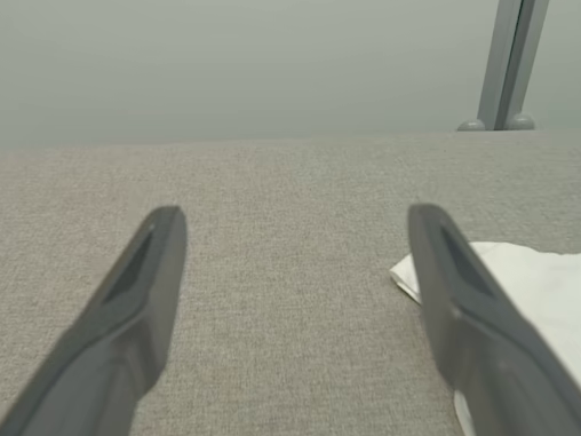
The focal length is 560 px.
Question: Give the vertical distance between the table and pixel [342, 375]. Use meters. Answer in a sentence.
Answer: Pixel [342, 375] is 0.00 m above the table.

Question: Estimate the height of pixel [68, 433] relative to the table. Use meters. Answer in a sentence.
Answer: Pixel [68, 433] is 0.14 m above the table.

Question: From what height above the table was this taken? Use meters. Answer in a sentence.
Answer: The lens's height over the table is 0.19 m.

